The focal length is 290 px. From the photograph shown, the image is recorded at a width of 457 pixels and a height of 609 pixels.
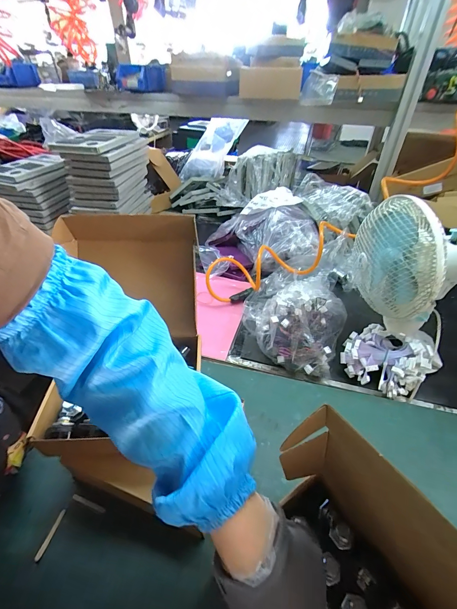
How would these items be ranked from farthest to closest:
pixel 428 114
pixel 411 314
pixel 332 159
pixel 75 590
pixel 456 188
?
1. pixel 332 159
2. pixel 428 114
3. pixel 456 188
4. pixel 411 314
5. pixel 75 590

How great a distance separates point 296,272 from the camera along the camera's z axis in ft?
2.291

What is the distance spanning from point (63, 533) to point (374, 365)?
536 mm

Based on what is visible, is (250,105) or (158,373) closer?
(158,373)

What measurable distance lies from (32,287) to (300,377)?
487 mm

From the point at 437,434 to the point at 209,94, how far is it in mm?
1099

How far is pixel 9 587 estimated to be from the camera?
12.84 inches

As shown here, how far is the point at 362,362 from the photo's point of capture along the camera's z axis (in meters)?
0.535

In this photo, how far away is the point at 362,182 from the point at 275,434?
93.1 centimetres

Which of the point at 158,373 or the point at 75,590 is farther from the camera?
the point at 75,590

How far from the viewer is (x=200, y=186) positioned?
3.734 feet

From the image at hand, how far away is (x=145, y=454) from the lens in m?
0.223

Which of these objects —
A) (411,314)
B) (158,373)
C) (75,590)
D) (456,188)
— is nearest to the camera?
(158,373)

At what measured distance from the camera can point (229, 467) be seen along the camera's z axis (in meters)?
0.212

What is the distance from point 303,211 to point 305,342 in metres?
0.471

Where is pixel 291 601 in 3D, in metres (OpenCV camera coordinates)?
(0.050, 0.235, 0.226)

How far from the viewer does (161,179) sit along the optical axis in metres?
1.179

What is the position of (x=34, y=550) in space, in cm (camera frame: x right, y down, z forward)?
(-24.1, 30.6, 35.7)

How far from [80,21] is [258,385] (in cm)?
121.8

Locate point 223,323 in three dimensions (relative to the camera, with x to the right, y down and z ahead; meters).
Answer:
(-0.013, 0.049, 0.721)

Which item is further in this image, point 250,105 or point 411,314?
point 250,105

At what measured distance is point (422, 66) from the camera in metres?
0.557

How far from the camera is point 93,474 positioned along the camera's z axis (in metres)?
0.374
